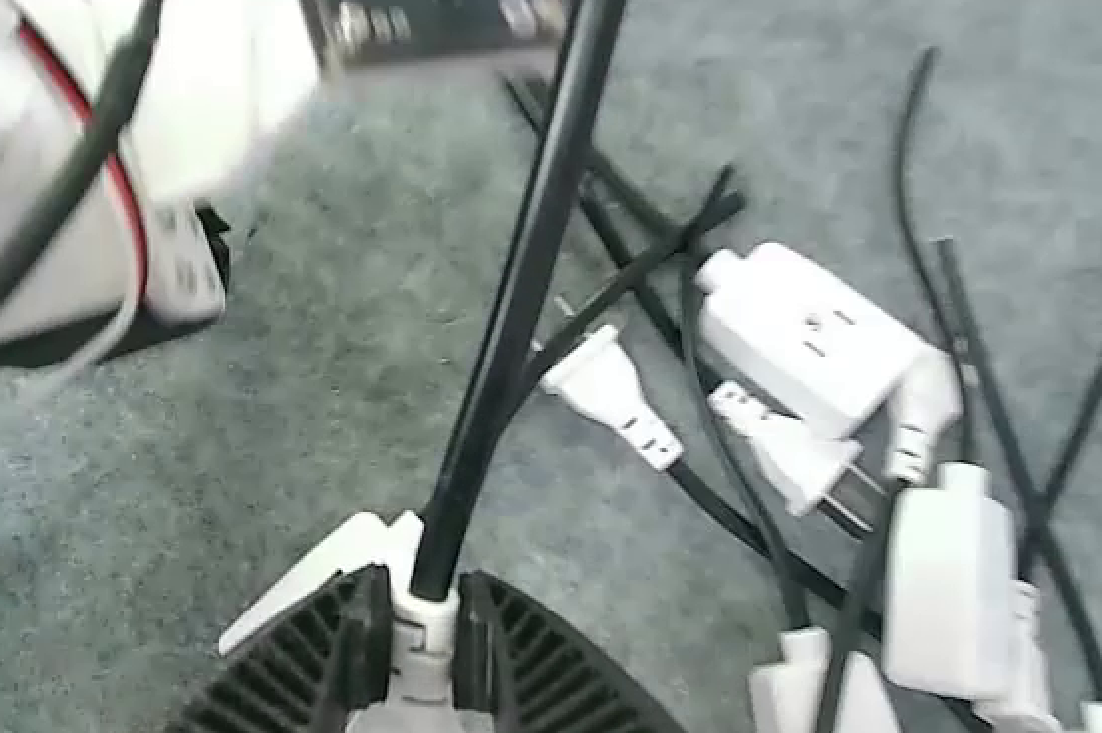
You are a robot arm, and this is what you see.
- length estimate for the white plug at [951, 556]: 2 inches
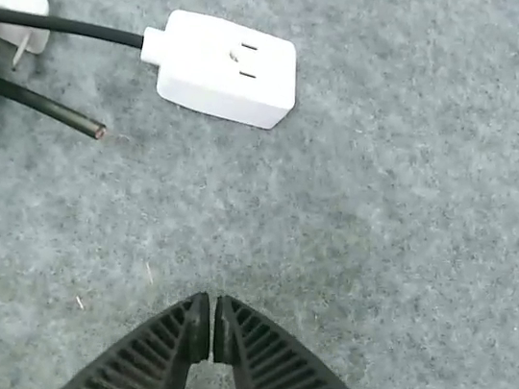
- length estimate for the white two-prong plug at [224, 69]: 2 inches
